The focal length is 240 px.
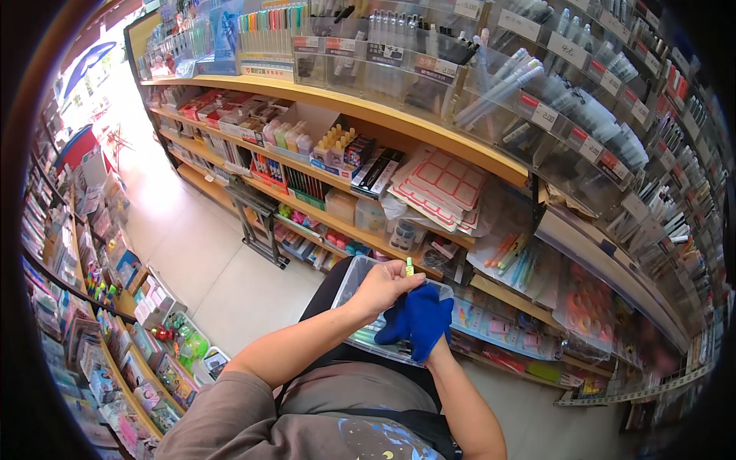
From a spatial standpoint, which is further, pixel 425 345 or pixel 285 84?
pixel 285 84

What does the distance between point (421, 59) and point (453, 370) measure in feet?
1.43

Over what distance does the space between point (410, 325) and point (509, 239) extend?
0.34 meters

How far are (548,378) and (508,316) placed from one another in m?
0.65

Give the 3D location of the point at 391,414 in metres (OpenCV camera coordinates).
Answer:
(0.014, 0.287, 0.285)

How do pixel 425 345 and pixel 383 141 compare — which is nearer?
pixel 425 345

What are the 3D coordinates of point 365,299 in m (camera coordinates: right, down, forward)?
(-0.023, 0.093, 0.309)

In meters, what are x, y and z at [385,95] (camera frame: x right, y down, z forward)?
(0.005, -0.208, 0.320)

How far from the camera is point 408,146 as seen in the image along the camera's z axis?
53.6 cm

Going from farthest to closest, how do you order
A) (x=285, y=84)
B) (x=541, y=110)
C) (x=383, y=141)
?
(x=383, y=141), (x=285, y=84), (x=541, y=110)

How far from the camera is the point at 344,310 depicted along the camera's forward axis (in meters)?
0.30

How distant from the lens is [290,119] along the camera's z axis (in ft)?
1.85

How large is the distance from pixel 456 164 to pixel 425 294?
271 mm

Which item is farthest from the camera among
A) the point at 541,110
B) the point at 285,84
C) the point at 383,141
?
the point at 383,141

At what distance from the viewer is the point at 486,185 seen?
1.676 feet

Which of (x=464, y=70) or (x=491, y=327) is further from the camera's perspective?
(x=491, y=327)

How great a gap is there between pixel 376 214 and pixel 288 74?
395mm

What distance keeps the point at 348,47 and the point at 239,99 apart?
62.6 centimetres

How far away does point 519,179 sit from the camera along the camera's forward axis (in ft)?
0.95

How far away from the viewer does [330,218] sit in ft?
2.28

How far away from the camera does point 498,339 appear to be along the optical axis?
2.005 feet

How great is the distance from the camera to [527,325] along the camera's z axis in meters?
0.62

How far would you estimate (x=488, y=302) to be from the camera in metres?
0.68
